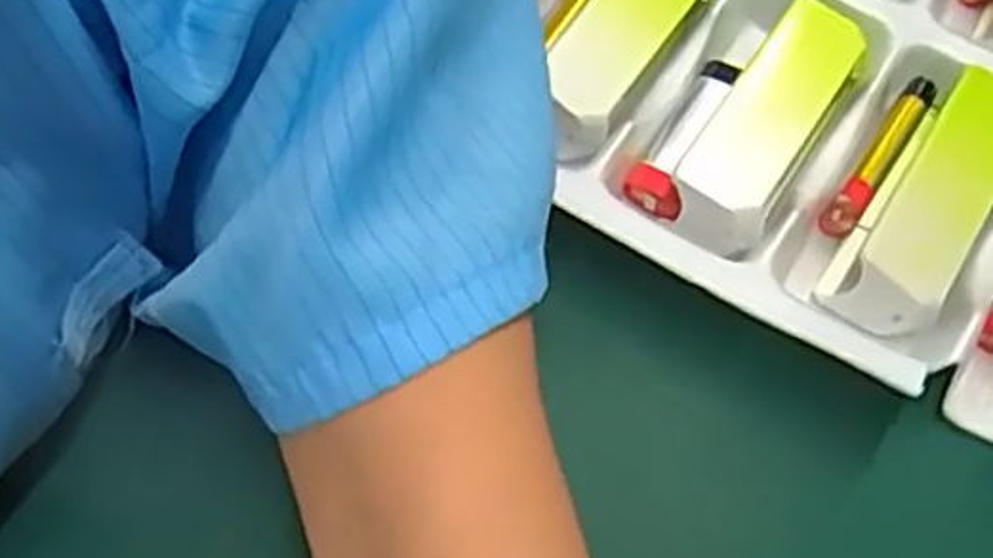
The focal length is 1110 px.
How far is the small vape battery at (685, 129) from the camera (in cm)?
31.2
